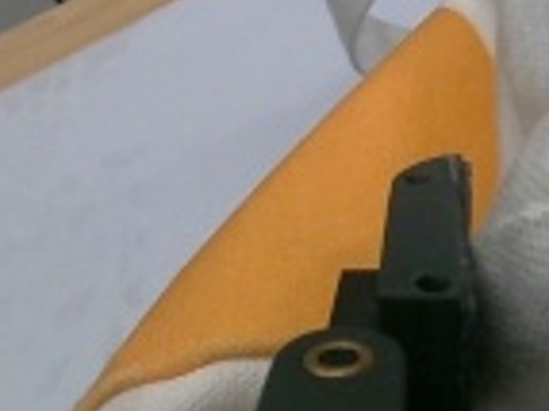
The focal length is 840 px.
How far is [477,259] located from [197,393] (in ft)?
0.128

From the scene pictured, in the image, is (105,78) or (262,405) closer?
(262,405)

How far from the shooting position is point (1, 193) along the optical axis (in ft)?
1.140

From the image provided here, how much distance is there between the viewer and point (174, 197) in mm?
307

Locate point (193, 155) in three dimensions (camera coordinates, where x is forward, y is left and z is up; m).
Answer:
(0.319, 0.028, 0.019)

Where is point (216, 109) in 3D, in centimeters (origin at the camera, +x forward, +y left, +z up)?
(33.3, 2.1, 3.7)

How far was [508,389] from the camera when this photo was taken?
88mm

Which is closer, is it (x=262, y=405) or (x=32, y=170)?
(x=262, y=405)

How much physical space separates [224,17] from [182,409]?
0.962 ft

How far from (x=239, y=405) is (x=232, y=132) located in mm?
223

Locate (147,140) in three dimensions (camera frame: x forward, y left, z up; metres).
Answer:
(0.337, 0.047, 0.025)

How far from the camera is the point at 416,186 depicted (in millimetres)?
100

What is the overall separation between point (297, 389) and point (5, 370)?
233 mm

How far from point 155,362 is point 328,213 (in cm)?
3.8

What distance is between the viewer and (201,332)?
0.372ft

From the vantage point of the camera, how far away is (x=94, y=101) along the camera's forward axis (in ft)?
1.208

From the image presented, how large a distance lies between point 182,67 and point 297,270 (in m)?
0.253

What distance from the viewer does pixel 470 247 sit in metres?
0.087

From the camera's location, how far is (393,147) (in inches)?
5.78

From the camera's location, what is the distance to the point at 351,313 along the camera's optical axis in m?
0.085
